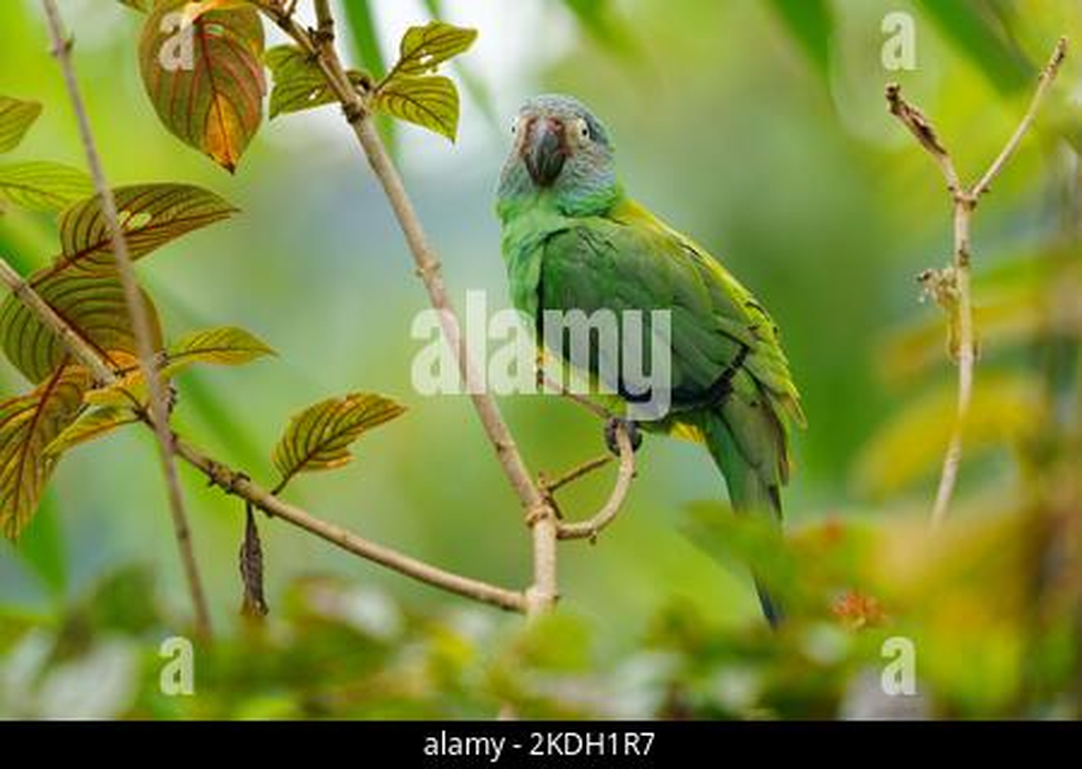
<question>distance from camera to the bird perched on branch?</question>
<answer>The bird perched on branch sits about 1196mm away.</answer>
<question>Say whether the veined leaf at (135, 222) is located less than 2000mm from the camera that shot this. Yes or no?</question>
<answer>yes</answer>
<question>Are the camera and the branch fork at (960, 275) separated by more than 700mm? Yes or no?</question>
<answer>yes</answer>
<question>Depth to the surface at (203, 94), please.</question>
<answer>Estimated at 996mm.</answer>
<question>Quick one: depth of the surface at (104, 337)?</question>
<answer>1005mm, roughly.</answer>
